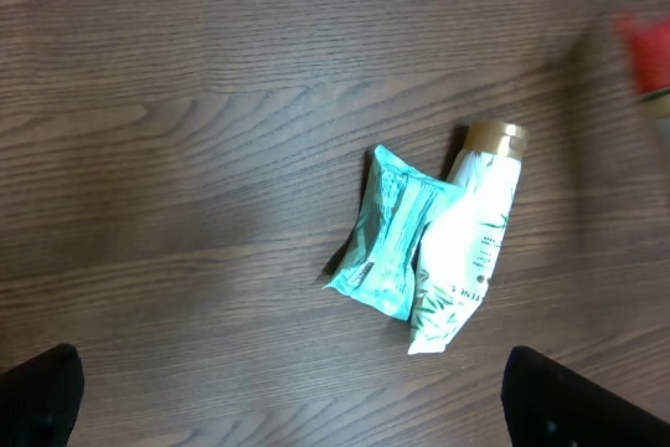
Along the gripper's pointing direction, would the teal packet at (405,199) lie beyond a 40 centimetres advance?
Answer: no
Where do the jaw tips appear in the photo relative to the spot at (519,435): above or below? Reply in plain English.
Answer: In the photo, the jaw tips are above the spot at (519,435).
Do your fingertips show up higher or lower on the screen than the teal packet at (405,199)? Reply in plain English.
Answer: The fingertips are lower in the camera image.
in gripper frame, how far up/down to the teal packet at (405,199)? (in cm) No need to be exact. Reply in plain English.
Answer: Go 5 centimetres down.
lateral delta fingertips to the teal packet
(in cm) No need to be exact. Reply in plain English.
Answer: Close to 9 centimetres right.
